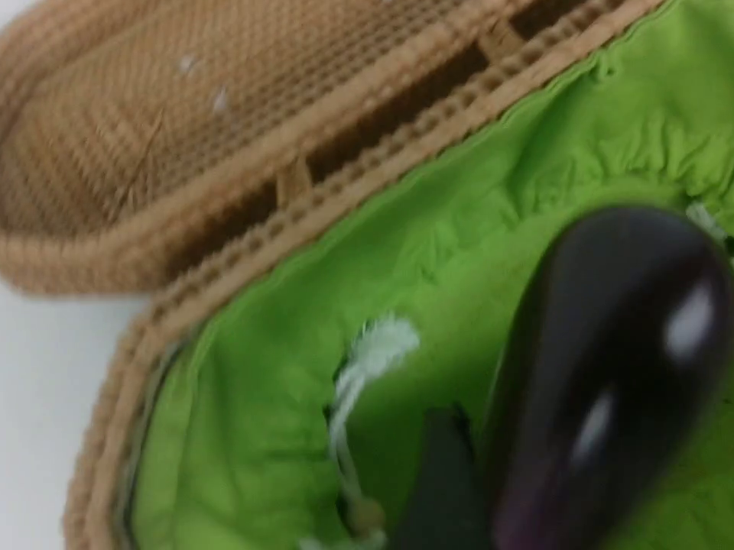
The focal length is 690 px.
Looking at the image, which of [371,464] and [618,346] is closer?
[618,346]

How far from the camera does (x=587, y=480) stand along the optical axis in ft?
0.40

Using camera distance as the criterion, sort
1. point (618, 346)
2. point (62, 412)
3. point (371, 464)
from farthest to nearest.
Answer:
point (62, 412)
point (371, 464)
point (618, 346)

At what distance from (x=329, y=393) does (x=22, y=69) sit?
0.635 ft

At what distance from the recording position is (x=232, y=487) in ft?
0.64

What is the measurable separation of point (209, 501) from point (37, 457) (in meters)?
0.15

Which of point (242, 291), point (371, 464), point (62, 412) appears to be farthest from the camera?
point (62, 412)

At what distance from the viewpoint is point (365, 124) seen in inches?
7.91

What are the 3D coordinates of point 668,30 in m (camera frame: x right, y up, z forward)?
(0.083, 0.067, 0.193)

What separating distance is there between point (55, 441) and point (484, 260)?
0.659 ft

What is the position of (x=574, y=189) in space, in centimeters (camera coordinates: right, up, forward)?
(7.1, 3.0, 24.0)

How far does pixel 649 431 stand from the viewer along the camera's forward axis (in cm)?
12.3

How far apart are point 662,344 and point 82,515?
134 millimetres

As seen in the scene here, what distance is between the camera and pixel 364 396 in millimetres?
246

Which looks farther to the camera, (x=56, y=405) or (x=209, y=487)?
(x=56, y=405)

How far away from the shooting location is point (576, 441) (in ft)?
0.39

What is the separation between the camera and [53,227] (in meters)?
0.24

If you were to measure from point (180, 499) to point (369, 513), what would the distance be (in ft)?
0.24

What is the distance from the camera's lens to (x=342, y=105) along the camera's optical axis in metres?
0.20

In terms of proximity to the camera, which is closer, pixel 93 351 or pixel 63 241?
pixel 63 241

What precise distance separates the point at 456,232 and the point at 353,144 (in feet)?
0.18

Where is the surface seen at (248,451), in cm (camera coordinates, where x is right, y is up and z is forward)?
(-3.5, -5.2, 20.3)

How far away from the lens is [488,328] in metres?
0.25
